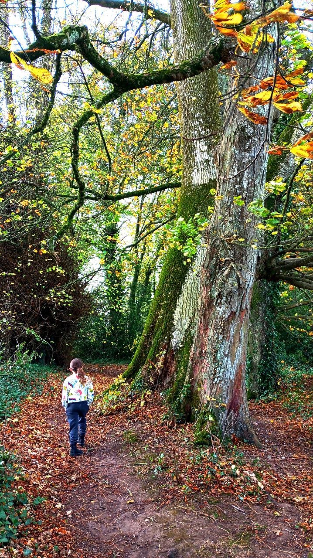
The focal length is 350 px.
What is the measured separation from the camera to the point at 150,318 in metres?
6.76

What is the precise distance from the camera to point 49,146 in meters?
9.60

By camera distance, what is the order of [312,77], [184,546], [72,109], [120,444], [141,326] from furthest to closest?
[141,326] > [72,109] > [120,444] > [312,77] > [184,546]

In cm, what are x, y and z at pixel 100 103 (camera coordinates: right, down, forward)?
(-66, -206, 407)

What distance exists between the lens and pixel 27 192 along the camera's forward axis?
26.1 ft

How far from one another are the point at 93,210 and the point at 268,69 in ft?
30.9

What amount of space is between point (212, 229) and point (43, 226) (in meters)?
5.22

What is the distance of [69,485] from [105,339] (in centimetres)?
1282

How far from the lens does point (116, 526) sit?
372 cm

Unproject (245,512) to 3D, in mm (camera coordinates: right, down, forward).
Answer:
(928, 2443, 3619)

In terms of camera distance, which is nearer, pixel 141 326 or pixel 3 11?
pixel 3 11

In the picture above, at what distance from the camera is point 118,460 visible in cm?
500

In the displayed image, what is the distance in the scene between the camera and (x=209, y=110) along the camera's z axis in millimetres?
6613

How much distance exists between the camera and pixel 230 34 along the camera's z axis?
1.37 m

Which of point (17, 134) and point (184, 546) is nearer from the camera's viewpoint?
point (184, 546)

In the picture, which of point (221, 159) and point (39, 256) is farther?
point (39, 256)

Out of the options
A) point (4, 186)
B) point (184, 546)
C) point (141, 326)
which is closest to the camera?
point (184, 546)

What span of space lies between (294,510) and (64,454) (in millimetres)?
3309

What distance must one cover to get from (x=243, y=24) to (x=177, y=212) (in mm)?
5229

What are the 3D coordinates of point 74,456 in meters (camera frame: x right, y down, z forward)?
(-1.26, 2.72, 5.29)

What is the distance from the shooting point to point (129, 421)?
235 inches

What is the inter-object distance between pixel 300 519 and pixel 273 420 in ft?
12.0

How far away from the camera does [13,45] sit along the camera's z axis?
119 inches
